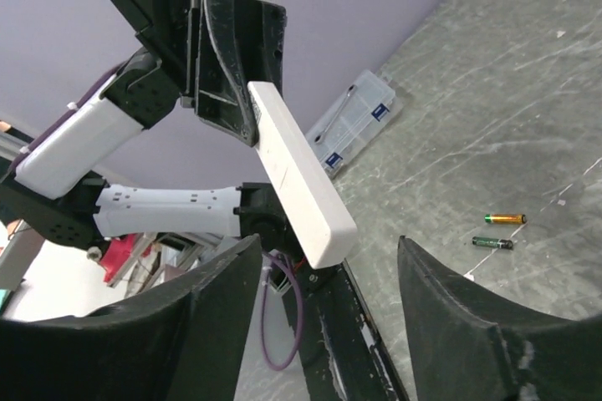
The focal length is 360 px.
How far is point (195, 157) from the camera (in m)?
0.79
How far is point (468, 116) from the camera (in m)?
0.53
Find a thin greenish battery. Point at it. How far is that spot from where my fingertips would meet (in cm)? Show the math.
Where the fingertips would meet: at (327, 244), depth ≈ 14.9 cm
Thin greenish battery: at (491, 242), depth ≈ 39.7 cm
Forward = object depth - fingertip depth = 39.7 - 14.9 = 24.8 cm
Right of the fingertips ≈ 17.0 cm
Down from the fingertips ≈ 3.0 cm
Straight-line distance = √(forward² + right² + down²) = √(24.8² + 17.0² + 3.0²) = 30.2 cm
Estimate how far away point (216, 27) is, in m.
0.28
